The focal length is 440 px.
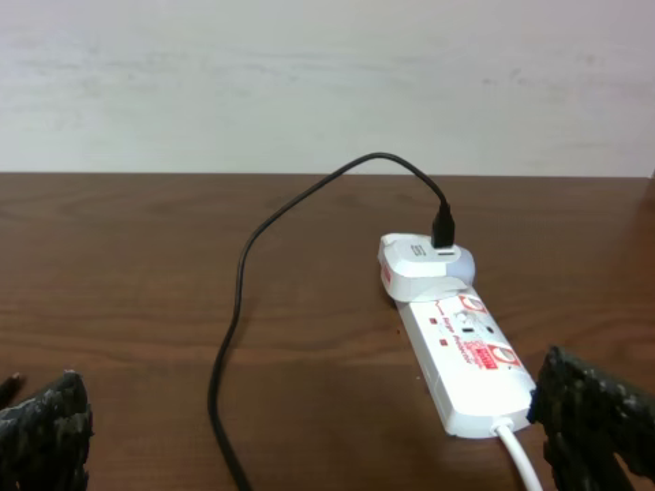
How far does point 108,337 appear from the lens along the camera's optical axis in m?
0.329

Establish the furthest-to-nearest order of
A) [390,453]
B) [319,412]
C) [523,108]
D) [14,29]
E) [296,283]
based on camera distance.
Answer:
[523,108]
[14,29]
[296,283]
[319,412]
[390,453]

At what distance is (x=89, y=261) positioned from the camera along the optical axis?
412 millimetres

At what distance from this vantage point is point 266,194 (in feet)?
1.828

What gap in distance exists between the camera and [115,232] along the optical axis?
459 millimetres

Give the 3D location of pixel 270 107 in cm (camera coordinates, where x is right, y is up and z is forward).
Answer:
(-7.4, 17.9, 56.7)

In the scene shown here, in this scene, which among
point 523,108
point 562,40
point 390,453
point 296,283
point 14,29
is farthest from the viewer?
point 523,108

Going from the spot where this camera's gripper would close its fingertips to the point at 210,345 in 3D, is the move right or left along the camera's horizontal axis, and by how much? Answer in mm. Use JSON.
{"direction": "left", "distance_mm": 82}

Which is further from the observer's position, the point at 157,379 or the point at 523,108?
the point at 523,108

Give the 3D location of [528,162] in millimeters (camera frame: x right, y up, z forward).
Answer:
(285, 117, 646)

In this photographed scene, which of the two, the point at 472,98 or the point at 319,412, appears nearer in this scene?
the point at 319,412

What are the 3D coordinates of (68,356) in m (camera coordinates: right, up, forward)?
(-0.188, -0.081, 0.309)

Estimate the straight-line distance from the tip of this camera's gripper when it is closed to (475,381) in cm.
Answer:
21.9

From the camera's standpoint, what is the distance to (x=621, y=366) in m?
0.341

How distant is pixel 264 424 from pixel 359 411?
0.062 meters

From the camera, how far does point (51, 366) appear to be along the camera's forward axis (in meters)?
0.301

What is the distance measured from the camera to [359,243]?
1.533ft

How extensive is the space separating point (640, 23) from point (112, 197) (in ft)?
2.235

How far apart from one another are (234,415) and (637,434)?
250mm

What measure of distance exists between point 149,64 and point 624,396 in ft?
1.892

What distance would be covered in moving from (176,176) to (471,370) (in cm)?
45.6

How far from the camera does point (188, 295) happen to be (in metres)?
0.379

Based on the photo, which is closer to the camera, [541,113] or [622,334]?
[622,334]

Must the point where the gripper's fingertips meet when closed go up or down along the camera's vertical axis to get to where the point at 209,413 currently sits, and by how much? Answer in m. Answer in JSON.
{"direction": "down", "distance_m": 0.073}

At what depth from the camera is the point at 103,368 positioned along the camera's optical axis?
0.303m

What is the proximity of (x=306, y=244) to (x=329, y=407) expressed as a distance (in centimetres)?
20.0

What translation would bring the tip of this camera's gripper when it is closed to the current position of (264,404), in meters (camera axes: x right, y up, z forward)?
(-0.035, -0.070, 0.193)
